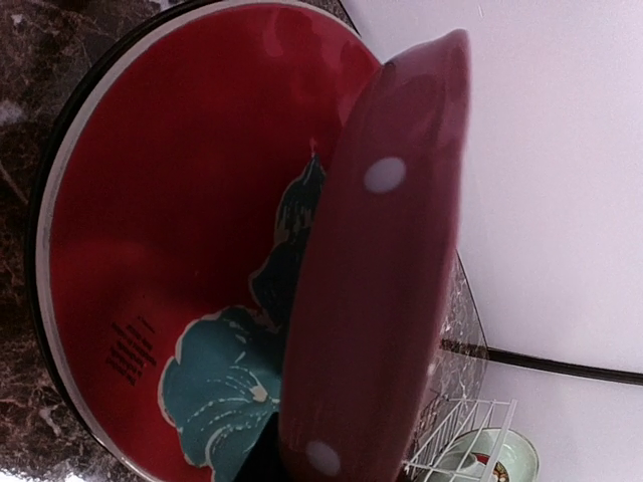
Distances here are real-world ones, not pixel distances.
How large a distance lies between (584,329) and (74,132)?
818 mm

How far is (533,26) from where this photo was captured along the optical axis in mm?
171

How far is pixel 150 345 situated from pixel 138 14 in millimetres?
119

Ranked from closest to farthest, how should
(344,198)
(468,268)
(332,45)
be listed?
1. (344,198)
2. (332,45)
3. (468,268)

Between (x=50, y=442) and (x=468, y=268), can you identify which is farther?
(x=468, y=268)

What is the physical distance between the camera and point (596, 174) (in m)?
0.249

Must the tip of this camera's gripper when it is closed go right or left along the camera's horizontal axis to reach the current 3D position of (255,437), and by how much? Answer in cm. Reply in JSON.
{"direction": "left", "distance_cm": 2.7}

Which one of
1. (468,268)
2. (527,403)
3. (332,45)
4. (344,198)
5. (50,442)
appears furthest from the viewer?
(527,403)

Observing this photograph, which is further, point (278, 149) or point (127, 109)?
point (278, 149)

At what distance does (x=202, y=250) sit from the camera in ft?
0.371

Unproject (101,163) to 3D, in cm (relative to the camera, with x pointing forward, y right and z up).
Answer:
(7.1, -5.1, 1.9)

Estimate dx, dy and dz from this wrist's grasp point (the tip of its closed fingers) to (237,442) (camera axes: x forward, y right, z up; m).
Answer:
(0.031, -0.033, -0.028)

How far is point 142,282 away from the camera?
9.4 centimetres

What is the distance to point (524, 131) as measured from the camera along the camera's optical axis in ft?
0.837

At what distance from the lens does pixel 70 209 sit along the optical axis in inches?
2.56

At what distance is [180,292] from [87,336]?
0.126 feet

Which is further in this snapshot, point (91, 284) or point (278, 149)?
point (278, 149)

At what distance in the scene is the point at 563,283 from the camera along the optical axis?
44.1 cm

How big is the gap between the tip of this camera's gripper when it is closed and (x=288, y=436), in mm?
37

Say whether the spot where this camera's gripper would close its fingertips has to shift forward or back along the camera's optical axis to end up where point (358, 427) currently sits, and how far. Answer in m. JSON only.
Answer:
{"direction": "back", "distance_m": 0.041}

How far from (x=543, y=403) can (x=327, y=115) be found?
1055mm

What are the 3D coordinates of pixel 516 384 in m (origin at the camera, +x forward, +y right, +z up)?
(0.852, 0.612, -0.426)

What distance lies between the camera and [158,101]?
8.2 cm

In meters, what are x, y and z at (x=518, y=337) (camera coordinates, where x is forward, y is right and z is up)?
(0.742, 0.520, -0.241)

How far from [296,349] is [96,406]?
5.8 centimetres

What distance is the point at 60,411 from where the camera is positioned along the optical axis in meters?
0.090
